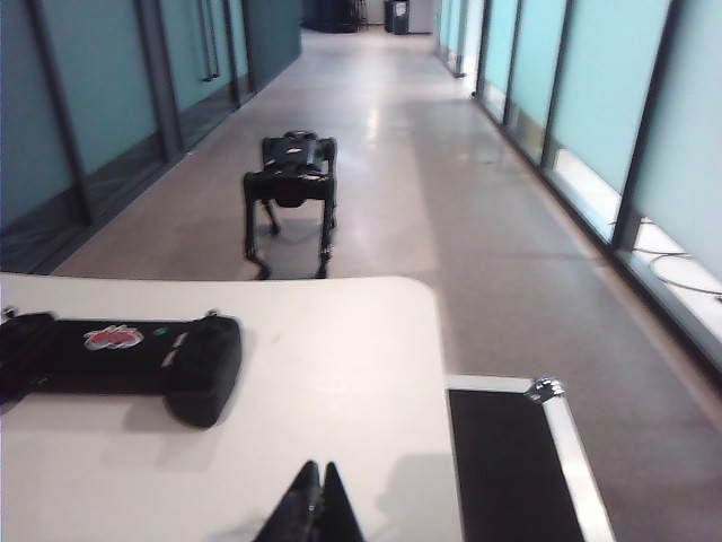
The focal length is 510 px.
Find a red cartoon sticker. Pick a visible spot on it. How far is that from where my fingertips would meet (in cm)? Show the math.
Where the fingertips would meet: at (319, 469), depth ≈ 9.6 cm
Red cartoon sticker: at (114, 338), depth ≈ 44.5 cm
Forward = object depth - fingertip depth = 44.5 - 9.6 = 34.9 cm
Right of the fingertips ≈ -21.0 cm
Down from the fingertips ≈ 2.2 cm
Total distance = sqrt(forward^2 + right^2 + down^2) = sqrt(34.9^2 + (-21.0)^2 + 2.2^2) = 40.8 cm
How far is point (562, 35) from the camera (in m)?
2.67
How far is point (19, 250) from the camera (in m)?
1.88
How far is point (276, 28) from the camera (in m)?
5.65
